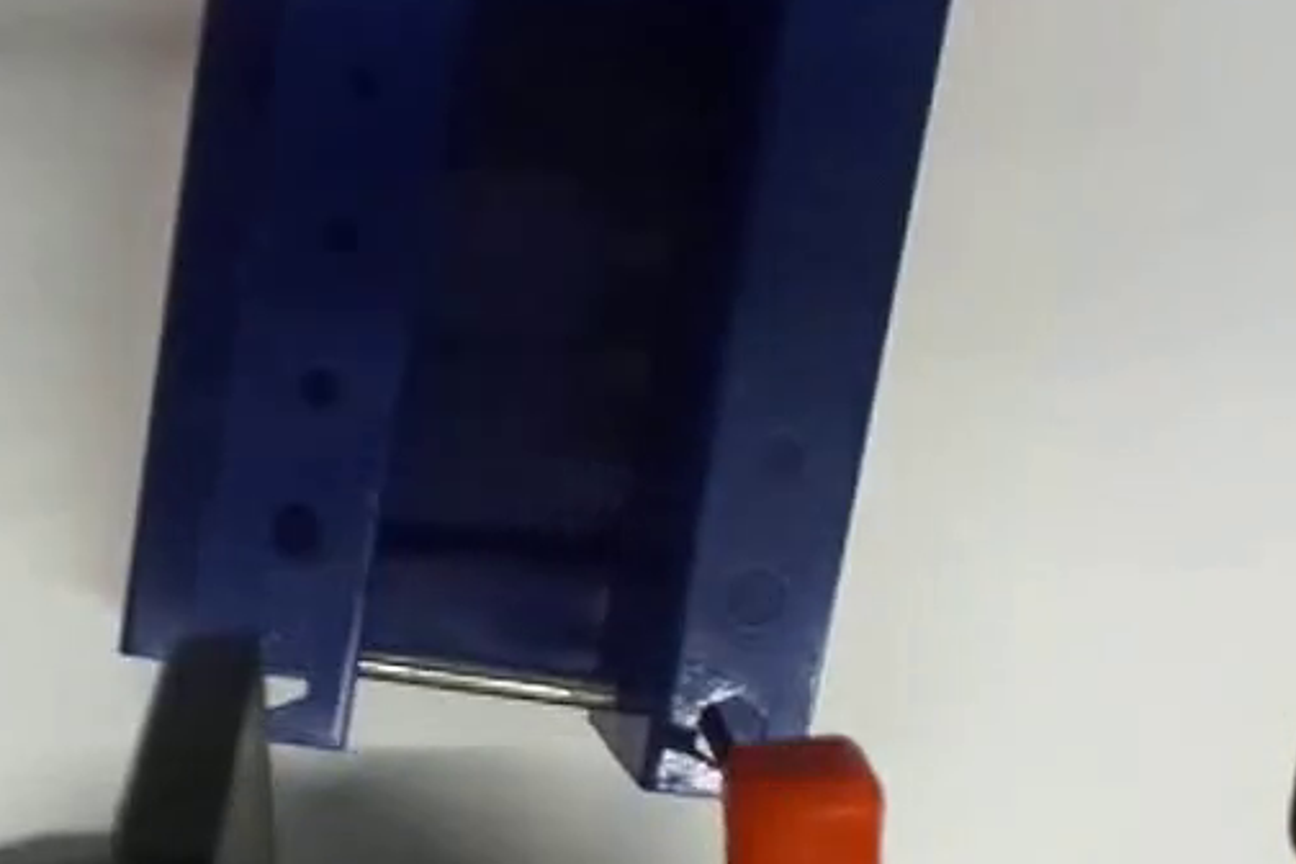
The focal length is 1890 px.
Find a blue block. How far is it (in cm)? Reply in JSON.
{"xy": [577, 230], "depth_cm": 34.5}
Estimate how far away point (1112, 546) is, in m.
0.40
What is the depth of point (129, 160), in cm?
36.1
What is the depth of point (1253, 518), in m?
0.40
